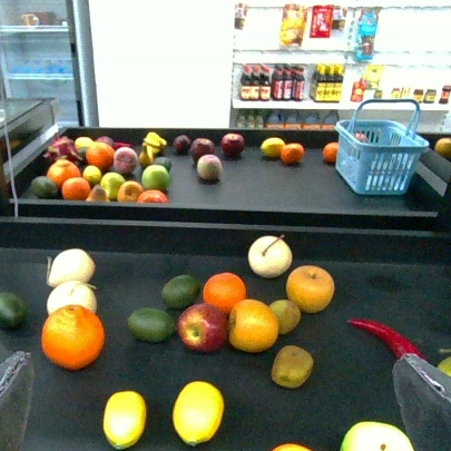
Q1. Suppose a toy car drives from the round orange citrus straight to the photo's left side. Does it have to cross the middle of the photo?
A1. No

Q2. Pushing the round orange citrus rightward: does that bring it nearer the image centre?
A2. Yes

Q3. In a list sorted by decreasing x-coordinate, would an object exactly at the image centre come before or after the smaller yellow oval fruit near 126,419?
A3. Before

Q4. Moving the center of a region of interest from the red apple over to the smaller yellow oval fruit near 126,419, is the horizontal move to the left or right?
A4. Left

